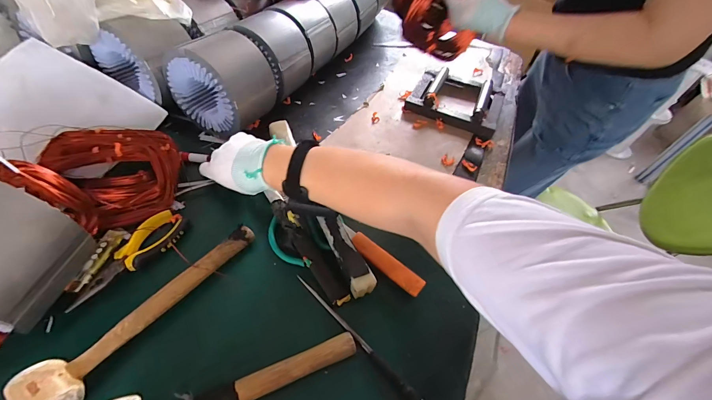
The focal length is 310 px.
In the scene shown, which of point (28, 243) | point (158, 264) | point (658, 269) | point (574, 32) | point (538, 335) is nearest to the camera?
point (658, 269)

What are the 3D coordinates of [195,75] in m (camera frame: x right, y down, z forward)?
(-0.258, -0.200, 0.490)

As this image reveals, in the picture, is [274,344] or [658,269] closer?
[658,269]

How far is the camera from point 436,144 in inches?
25.09

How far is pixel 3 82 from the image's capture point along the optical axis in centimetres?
48.4

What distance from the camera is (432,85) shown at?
70.4 cm

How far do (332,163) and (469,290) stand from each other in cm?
17.6

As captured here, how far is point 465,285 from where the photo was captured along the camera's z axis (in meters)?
0.243

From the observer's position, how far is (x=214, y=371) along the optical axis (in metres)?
0.324

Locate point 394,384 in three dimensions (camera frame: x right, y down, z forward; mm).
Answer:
(43, 209, 345)

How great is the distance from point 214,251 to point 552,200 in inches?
46.62

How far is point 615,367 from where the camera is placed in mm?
163

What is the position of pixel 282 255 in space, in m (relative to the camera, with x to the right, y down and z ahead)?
(-0.103, 0.077, 0.425)

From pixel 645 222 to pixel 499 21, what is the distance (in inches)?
37.21

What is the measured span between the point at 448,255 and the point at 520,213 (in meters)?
0.063

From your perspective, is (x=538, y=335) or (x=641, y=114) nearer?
(x=538, y=335)

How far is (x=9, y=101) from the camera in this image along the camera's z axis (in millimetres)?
478

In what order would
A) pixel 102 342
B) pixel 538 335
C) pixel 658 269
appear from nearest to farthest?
pixel 658 269 → pixel 538 335 → pixel 102 342

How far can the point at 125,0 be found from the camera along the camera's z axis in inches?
19.54

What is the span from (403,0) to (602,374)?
55.4 centimetres

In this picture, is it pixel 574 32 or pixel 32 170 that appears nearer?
pixel 32 170

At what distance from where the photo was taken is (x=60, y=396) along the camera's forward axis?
28.3 cm

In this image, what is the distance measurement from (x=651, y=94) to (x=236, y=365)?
0.879 metres
